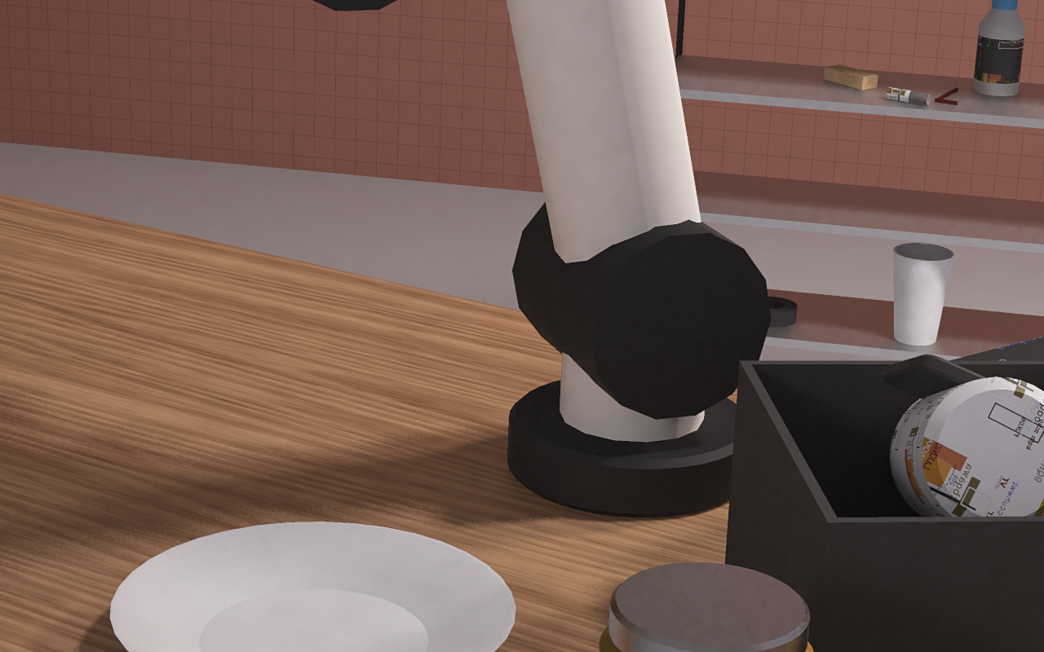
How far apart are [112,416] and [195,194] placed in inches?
118.42

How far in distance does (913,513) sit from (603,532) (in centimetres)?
16.9

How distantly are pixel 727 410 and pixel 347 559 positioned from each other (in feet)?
0.893

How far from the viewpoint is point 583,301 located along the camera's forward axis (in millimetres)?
1233

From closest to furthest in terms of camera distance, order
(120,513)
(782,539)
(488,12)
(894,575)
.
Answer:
(894,575), (782,539), (120,513), (488,12)

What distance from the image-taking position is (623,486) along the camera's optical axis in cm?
125.3

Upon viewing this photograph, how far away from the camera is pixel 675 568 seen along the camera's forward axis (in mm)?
894

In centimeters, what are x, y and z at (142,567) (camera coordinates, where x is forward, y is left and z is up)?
(112.8, 18.8, -12.0)

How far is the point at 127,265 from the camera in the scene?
5.430ft

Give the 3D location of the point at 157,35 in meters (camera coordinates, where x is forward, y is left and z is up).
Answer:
(4.508, 0.722, 0.577)

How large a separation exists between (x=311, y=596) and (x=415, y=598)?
0.173ft

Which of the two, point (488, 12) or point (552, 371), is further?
point (488, 12)

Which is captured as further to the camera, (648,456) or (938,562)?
(648,456)

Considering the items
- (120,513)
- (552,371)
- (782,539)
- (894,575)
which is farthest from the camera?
(552,371)

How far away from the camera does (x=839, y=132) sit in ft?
14.060

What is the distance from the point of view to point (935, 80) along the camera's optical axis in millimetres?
2776

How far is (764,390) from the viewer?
1119mm

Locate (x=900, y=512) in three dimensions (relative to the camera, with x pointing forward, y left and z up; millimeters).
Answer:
(1190, -198, -98)

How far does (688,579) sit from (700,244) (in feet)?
1.216

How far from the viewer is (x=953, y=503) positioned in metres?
1.049

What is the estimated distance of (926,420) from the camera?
1065 mm

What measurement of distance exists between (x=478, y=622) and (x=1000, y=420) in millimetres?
267

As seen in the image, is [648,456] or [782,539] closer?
[782,539]
